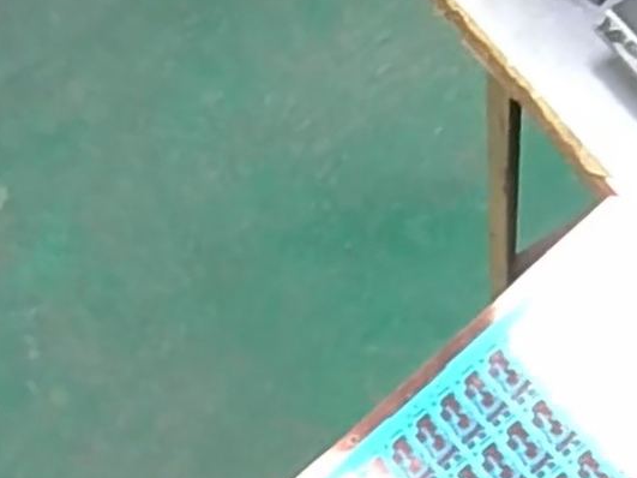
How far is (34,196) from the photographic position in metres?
1.179

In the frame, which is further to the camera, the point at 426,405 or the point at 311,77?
the point at 311,77

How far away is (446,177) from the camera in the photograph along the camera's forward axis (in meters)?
1.094

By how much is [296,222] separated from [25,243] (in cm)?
31.4

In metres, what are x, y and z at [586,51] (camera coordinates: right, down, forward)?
(0.154, -0.106, 0.545)

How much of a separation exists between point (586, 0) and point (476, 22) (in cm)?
6.5

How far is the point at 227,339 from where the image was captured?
3.462ft

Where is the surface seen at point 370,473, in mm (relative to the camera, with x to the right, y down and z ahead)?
(23, 104, 411)

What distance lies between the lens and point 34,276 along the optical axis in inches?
44.43

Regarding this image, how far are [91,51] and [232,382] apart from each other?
1.557ft

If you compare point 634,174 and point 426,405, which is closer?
point 426,405

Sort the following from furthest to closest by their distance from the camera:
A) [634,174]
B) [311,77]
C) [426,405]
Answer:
[311,77], [634,174], [426,405]

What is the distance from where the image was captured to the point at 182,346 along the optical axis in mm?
1059

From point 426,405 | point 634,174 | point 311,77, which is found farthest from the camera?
point 311,77

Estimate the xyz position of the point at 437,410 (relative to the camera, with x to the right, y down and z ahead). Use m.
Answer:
(0.052, 0.075, 0.406)

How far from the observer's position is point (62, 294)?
3.656 feet

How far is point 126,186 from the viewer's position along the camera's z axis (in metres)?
1.158

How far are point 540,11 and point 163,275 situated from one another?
2.093ft

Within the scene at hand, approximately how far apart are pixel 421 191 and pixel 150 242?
314 mm

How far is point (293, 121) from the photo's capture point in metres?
1.156

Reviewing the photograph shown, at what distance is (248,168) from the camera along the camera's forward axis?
3.733ft

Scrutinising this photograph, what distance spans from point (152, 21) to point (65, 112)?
0.512ft
